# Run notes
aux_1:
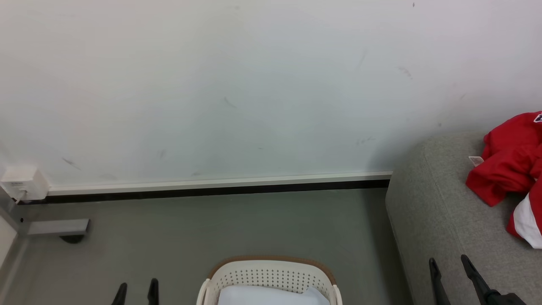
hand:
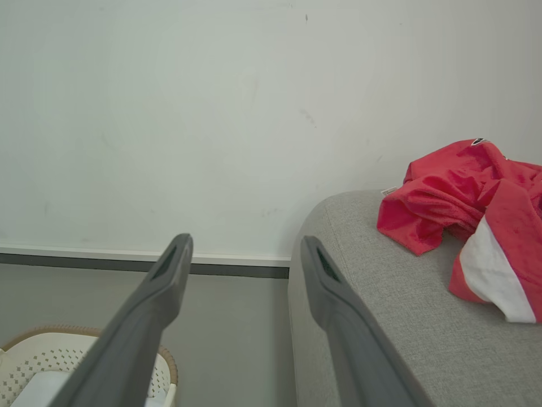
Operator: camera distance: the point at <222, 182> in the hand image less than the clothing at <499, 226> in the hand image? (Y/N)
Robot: N.
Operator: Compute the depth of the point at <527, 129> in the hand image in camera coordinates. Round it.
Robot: 58 centimetres.
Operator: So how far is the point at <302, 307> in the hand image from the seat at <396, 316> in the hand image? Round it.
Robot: 16 centimetres.
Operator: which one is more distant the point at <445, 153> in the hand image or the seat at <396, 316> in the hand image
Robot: The point at <445, 153> in the hand image.
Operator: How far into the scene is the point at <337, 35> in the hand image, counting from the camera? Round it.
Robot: 50 centimetres.
